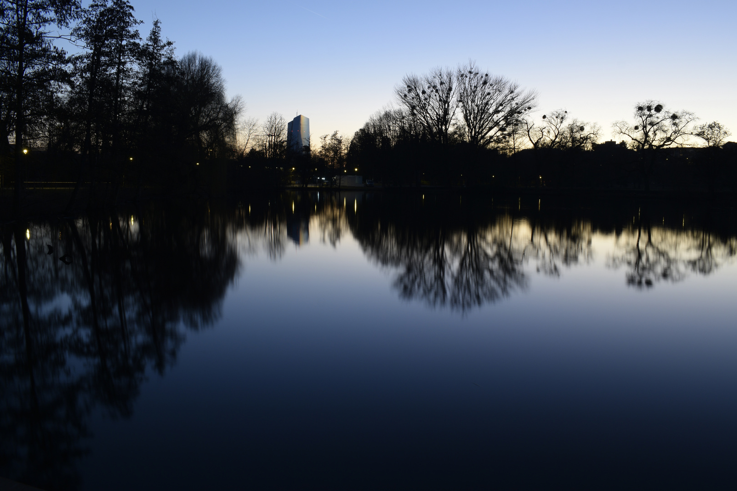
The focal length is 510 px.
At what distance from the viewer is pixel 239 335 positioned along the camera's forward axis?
236 inches

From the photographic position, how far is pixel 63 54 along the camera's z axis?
56.5ft

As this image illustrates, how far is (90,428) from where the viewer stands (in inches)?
145

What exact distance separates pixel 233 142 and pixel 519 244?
122 ft

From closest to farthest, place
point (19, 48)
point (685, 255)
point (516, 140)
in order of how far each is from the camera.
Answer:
point (685, 255)
point (19, 48)
point (516, 140)

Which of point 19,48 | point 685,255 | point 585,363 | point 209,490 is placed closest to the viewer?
point 209,490

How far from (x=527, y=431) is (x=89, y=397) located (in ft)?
11.5

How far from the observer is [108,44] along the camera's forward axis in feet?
75.7

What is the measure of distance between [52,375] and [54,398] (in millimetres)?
643

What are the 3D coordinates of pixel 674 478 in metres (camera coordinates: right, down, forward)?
(1.85, 1.41, 3.07)

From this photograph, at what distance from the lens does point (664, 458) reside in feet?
10.9

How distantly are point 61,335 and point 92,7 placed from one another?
20.8m

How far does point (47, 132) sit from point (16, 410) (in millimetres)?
16244

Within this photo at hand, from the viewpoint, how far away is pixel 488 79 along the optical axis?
5369 centimetres

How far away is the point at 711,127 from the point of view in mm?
46500

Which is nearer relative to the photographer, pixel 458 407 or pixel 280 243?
pixel 458 407

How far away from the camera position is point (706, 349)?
5.75 m

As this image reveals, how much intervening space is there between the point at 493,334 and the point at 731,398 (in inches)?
93.0

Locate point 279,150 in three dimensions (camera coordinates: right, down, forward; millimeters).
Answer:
(-12638, -13410, 71812)

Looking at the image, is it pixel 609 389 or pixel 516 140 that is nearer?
pixel 609 389

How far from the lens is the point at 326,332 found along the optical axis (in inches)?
243

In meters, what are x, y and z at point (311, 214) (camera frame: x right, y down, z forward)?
(-3.10, -1.71, 27.81)

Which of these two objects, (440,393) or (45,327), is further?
(45,327)
